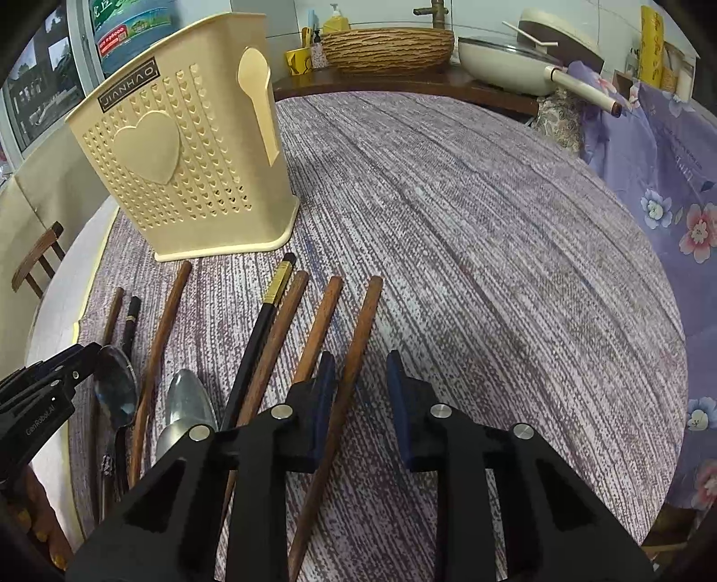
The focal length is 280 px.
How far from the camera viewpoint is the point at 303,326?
146 millimetres

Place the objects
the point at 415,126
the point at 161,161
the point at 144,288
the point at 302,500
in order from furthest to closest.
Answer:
the point at 415,126, the point at 144,288, the point at 161,161, the point at 302,500

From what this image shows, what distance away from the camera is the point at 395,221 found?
188 mm

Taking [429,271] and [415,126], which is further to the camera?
[415,126]

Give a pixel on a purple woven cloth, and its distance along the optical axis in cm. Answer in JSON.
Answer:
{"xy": [493, 246], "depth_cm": 16.9}

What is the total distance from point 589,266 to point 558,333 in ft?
0.25

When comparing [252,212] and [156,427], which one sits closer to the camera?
[156,427]

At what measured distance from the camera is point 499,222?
18.2cm

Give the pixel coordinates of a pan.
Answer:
[506,62]

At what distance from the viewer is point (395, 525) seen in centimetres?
8.3

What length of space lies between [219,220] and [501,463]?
0.19 metres

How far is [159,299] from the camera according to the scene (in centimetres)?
16.7

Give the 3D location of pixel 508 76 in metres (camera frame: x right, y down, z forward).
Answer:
(0.335, -0.478, 0.411)

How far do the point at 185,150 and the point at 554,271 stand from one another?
23.9 centimetres

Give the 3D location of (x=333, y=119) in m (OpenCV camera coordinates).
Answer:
(-0.037, -0.240, 0.336)

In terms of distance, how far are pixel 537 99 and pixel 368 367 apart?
0.72 meters

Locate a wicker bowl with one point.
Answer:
(387,47)

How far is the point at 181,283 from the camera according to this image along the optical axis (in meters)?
0.17

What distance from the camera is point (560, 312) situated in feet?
0.44

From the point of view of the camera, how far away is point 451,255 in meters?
0.17
